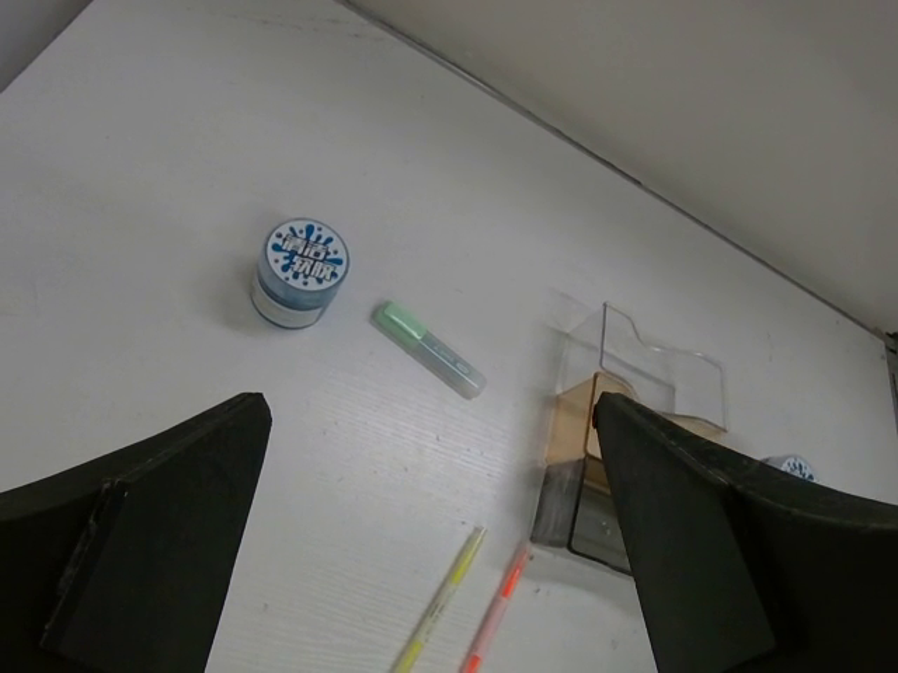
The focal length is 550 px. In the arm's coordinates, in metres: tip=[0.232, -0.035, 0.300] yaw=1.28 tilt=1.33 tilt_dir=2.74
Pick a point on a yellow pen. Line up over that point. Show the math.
Yellow pen: pixel (456, 574)
Spot straight below the gripper: (275, 516)
Gap right in the picture ≈ 0.145 m
Gap up in the picture ≈ -0.038 m
Picture right, in the arm's axes = (cos(yaw), sin(yaw)) = (cos(1.28), sin(1.28)) = (0.287, 0.958)
Picture up, in the arm's axes = (-sin(yaw), cos(yaw)) = (-0.958, 0.287)
Move = gap right · picture right + gap up · picture up = 0.145 · (0.287, 0.958) + (-0.038) · (-0.958, 0.287) = (0.078, 0.128) m
Target = tip + move = (0.232, -0.035) + (0.078, 0.128) = (0.310, 0.093) m
Length of the move = √(0.078² + 0.128²) = 0.150 m
Already lined up (within 0.02 m)? 0.150 ≥ 0.02, so no
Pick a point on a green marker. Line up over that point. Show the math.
Green marker: pixel (400, 325)
Spot straight below the gripper: (275, 516)
Gap right in the picture ≈ 0.084 m
Gap up in the picture ≈ 0.163 m
Picture right, in the arm's axes = (cos(yaw), sin(yaw)) = (cos(1.28), sin(1.28)) = (0.287, 0.958)
Picture up, in the arm's axes = (-sin(yaw), cos(yaw)) = (-0.958, 0.287)
Move = gap right · picture right + gap up · picture up = 0.084 · (0.287, 0.958) + 0.163 · (-0.958, 0.287) = (-0.132, 0.127) m
Target = tip + move = (0.232, -0.035) + (-0.132, 0.127) = (0.100, 0.092) m
Length of the move = √((-0.132)² + 0.127²) = 0.183 m
Already lined up (within 0.02 m)? 0.183 ≥ 0.02, so no
